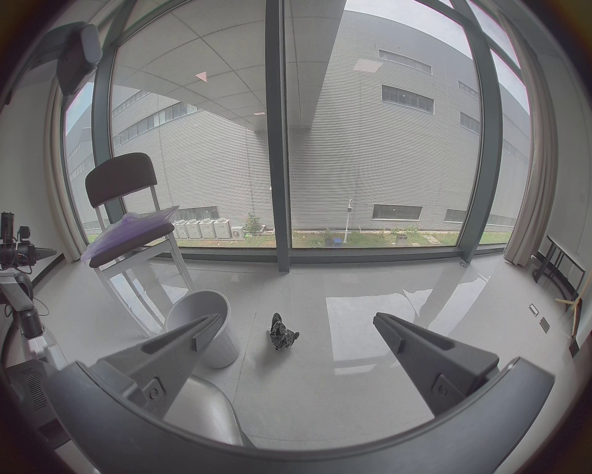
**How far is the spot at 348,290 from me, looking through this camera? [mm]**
approximately 796 mm

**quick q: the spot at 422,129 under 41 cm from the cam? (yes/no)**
no

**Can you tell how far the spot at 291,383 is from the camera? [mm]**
approximately 422 mm

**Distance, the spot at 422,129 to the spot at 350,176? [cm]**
approximately 53.8 cm

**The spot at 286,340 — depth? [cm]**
approximately 48.1 cm

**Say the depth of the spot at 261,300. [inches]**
approximately 30.1 in

